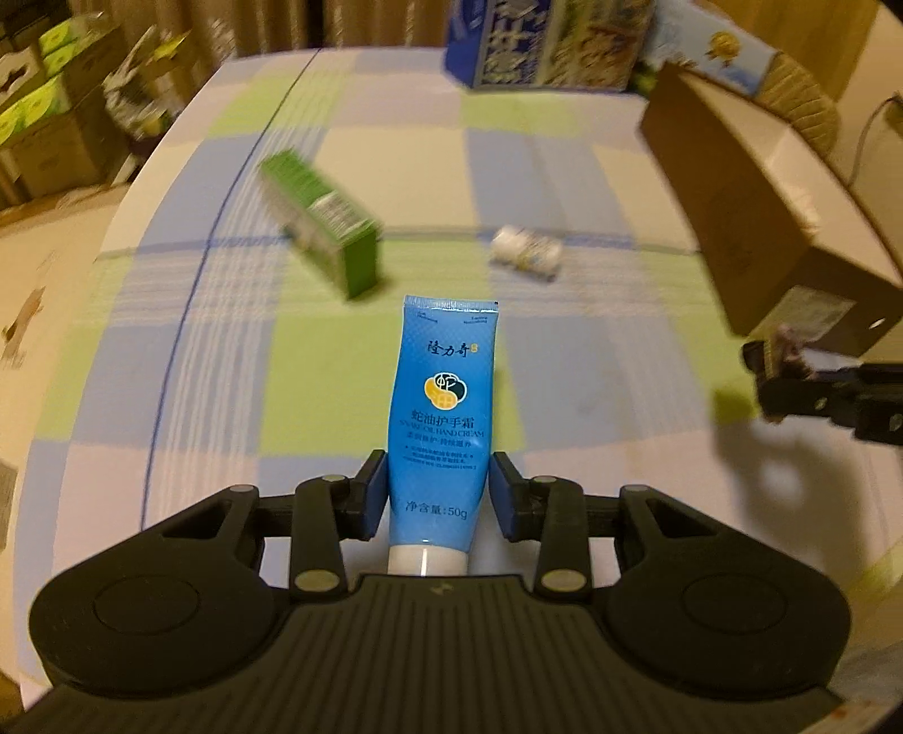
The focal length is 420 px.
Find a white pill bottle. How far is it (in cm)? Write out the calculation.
Location: (526, 250)
Endpoints: (491, 241), (562, 262)
Apparent span = sqrt((562 - 491)**2 + (262 - 241)**2) = 74 px
Real span ~ 5.4 cm
Depth = focal length * real span / apparent span = 420 * 5.4 / 74 = 30.6 cm
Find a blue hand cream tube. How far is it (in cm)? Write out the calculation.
Location: (442, 418)
Endpoints: (388, 434), (491, 439)
Apparent span = sqrt((491 - 388)**2 + (439 - 434)**2) = 103 px
Real span ~ 4.0 cm
Depth = focal length * real span / apparent span = 420 * 4.0 / 103 = 16.3 cm
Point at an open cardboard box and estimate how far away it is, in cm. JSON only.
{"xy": [750, 226], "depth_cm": 27.0}
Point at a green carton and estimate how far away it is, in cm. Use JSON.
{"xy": [321, 218], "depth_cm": 24.2}
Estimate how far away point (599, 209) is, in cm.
36.3
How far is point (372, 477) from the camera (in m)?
0.12
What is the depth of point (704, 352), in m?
0.29
